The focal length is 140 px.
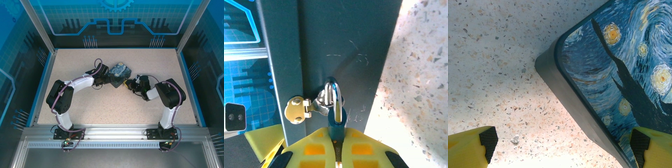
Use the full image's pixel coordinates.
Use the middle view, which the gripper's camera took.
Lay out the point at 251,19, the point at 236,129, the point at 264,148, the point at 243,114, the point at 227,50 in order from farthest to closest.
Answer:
the point at 227,50
the point at 251,19
the point at 243,114
the point at 236,129
the point at 264,148

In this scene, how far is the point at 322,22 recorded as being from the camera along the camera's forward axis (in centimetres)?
6.7

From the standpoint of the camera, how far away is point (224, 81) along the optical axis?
0.665 metres

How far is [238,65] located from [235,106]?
0.608m

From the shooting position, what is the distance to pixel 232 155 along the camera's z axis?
0.131 m

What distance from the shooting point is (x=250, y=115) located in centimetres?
66.9

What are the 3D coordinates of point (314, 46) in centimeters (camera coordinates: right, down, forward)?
(-1.2, -2.1, 7.3)

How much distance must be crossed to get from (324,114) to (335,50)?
0.045 meters

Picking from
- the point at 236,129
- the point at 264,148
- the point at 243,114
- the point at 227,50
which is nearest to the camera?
the point at 264,148

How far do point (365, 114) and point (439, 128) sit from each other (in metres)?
0.062

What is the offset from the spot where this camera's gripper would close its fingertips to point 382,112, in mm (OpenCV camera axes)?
(35, -13, 16)

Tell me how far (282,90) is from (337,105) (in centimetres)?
3.3

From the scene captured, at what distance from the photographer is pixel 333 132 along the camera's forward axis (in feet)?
0.242

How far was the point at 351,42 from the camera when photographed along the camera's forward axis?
0.261 feet

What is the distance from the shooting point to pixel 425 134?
77 mm

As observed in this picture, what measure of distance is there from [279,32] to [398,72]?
73 millimetres

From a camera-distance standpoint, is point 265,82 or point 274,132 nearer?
point 274,132

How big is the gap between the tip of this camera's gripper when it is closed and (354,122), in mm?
36

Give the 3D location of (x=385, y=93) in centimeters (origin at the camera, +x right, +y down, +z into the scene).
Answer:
(3.7, 0.6, 10.3)

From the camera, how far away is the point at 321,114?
0.102 m

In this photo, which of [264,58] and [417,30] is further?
[264,58]

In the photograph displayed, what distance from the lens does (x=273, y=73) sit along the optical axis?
71 mm

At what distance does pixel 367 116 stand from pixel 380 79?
4.0cm

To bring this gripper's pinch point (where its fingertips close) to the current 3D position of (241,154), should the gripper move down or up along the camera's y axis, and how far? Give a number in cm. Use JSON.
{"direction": "down", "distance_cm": 3.2}

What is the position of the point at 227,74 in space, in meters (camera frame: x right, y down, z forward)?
(-0.544, -0.057, 0.676)

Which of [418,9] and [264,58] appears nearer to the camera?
[418,9]

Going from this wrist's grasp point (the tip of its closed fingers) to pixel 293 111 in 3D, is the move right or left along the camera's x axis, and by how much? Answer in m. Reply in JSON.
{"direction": "left", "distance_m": 0.029}
